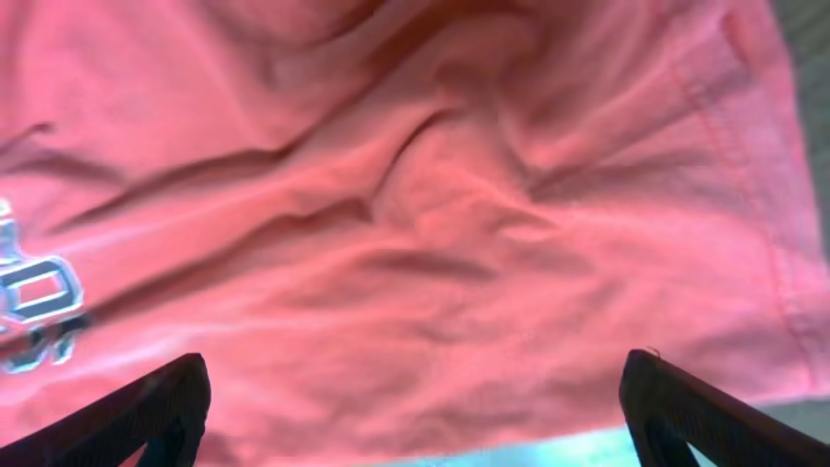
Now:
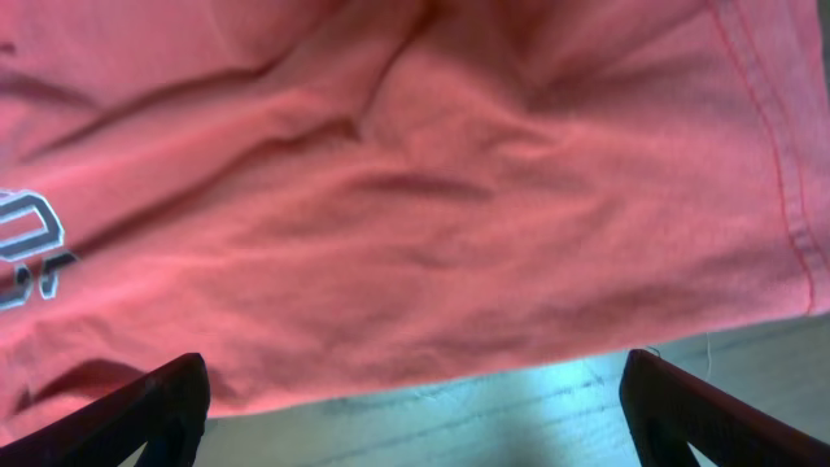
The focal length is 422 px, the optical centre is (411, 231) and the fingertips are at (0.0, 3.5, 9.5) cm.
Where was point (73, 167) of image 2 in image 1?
[96, 238]
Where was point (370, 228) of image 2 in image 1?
[380, 303]
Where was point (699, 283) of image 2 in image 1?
[701, 363]
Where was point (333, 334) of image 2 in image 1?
[340, 403]
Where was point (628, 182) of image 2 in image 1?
[627, 264]
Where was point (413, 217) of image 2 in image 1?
[421, 293]
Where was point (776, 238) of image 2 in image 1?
[773, 322]
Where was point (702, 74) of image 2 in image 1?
[693, 169]
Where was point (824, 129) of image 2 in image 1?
[811, 220]
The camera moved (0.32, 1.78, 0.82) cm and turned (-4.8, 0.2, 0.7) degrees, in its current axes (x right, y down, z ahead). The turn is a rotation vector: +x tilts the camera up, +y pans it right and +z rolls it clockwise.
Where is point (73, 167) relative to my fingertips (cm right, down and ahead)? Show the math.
In image 1: (96, 238)
Lens distortion: small
Without the rotation = (96, 238) rotated by (4.8, -0.2, -0.7) degrees = (93, 206)
Parallax in y = 206 - 167 = 39 px
Pixels from centre = 206 - 231 = -25 px
Depth = (focal length × move down - pixels from centre × move ahead) / parallax = (422 × 1.78 - (-25) × 0.82) / 39 = (751.16 - (-20.5)) / 39 = 771.66 / 39 = 19.8 cm
Right of the camera ≈ -16.1 cm
Down from the camera ≈ -3.0 cm
From the fingertips = (right, down, depth) - fingertips = (-16.1, -3.0, 19.8) - (0.0, 3.5, 9.5) = (-16.1, -6.5, 10.3) cm
Between the fingers? no
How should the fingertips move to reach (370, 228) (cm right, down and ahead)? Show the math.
In image 1: (380, 303)
Lens distortion: small
Without the rotation = (380, 303) rotated by (4.8, -0.2, -0.7) degrees = (380, 267)
Parallax in y = 267 - 228 = 39 px
Pixels from centre = 267 - 231 = 36 px
Depth = (focal length × move down - pixels from centre × move ahead) / parallax = (422 × 1.78 - 36 × 0.82) / 39 = (751.16 - 29.52) / 39 = 721.64 / 39 = 18.5 cm
Right of the camera = (x - centre x) × depth / focal length = (370 - 411) × 18.5 / 422 = -1.8 cm
Down from the camera = (y - centre y) × depth / focal length = (228 - 231) × 18.5 / 422 = -0.1 cm
From the fingertips = (right, down, depth) - fingertips = (-1.8, -0.1, 18.5) - (0.0, 3.5, 9.5) = (-1.8, -3.6, 9.0) cm
Between the fingers? no
